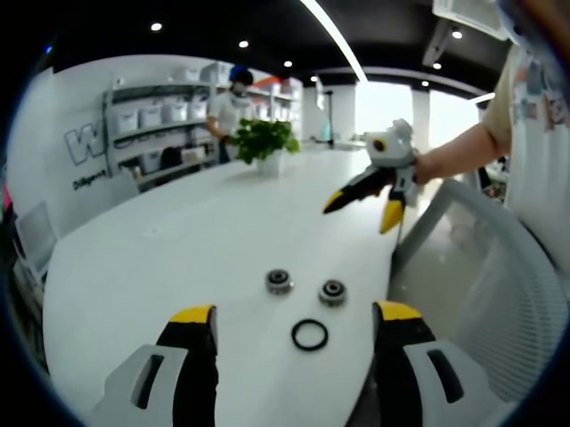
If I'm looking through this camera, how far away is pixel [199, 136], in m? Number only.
2.446

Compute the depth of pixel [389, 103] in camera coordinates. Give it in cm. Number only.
380.2

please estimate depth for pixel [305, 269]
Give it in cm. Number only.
32.2

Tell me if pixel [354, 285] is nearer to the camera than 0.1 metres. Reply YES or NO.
NO

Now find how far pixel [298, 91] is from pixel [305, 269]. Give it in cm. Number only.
493.8

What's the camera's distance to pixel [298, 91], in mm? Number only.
3996

